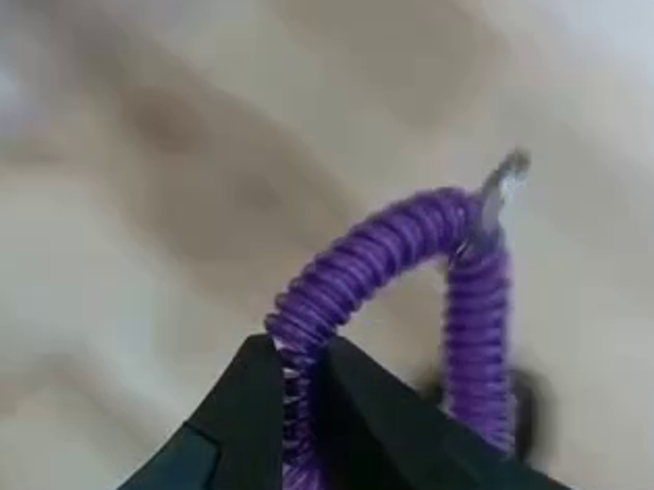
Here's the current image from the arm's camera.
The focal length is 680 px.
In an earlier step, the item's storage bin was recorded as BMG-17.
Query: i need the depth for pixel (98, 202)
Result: 23.7 centimeters
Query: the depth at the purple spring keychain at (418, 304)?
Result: 23.8 centimeters
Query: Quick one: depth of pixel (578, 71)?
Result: 24.0 centimeters
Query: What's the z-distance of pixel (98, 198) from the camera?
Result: 23.7 centimeters
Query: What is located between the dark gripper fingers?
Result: Part of a purple coiled cord is located between the dark gripper fingers.
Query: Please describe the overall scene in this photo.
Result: A purple coiled cord, bent over on itself with a metal piece near the bend, is shown close to the camera. Dark gripper fingers are visible at the lower edge of the frame. The background is an out-of-focus surface in pale beige and brown tones.
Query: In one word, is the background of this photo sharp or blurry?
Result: Blurry.
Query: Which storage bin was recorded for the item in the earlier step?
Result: The recorded storage bin was BMG-17.
